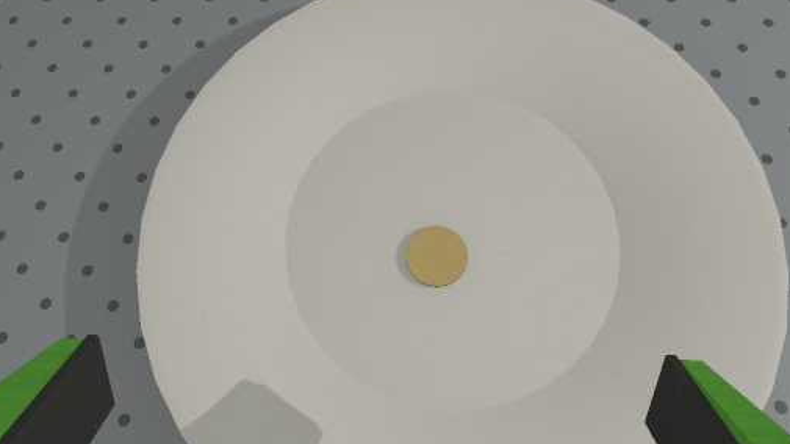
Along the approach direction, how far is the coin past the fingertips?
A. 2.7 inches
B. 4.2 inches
A
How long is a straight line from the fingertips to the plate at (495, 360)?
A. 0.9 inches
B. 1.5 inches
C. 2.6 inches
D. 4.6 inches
C
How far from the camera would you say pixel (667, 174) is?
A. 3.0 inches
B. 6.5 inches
B
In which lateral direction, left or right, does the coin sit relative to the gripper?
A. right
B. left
A
